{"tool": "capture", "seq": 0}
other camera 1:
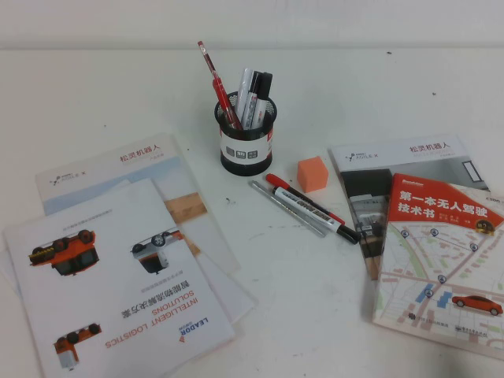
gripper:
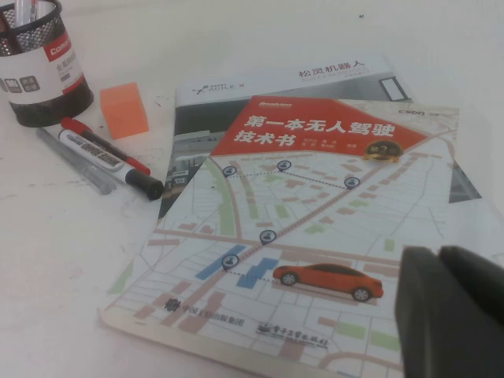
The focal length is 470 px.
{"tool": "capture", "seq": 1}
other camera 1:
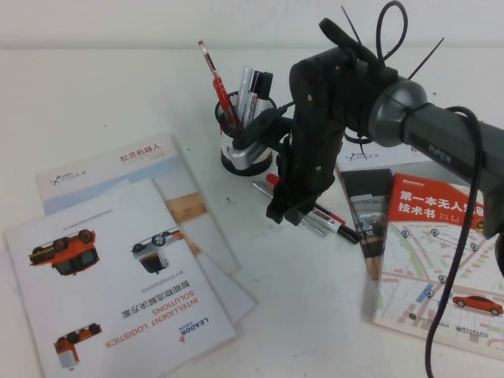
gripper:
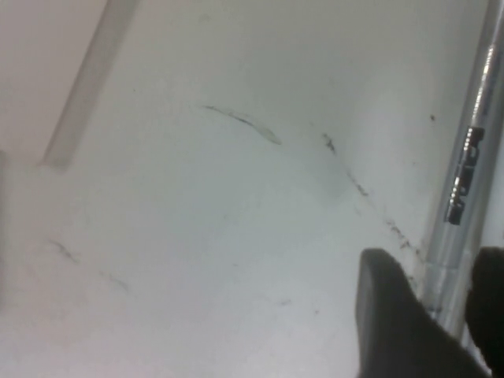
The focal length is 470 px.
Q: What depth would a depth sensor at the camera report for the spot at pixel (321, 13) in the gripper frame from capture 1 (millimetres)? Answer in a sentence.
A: From where the picture was taken, the spot at pixel (321, 13) in the gripper frame from capture 1 is about 144 mm away.
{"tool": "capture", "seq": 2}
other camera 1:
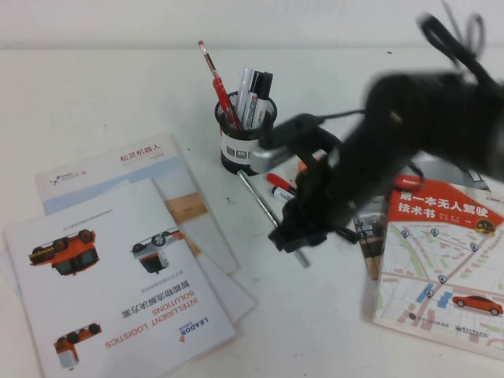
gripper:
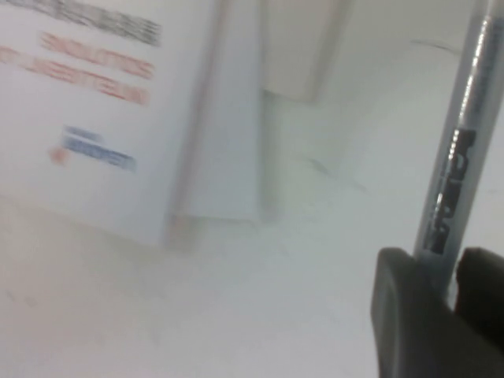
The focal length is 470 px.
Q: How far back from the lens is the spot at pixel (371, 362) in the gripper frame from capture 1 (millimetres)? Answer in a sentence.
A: The spot at pixel (371, 362) in the gripper frame from capture 1 appears at a camera distance of 68 mm.
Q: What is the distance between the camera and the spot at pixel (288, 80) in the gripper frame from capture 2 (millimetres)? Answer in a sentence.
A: From where the picture was taken, the spot at pixel (288, 80) in the gripper frame from capture 2 is about 228 mm away.
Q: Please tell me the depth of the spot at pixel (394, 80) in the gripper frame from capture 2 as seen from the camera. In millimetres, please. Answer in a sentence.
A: The estimated depth of the spot at pixel (394, 80) in the gripper frame from capture 2 from the camera is 219 mm.
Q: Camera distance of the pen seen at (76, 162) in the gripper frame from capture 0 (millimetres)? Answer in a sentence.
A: The estimated depth of the pen seen at (76, 162) in the gripper frame from capture 0 from the camera is 433 mm.
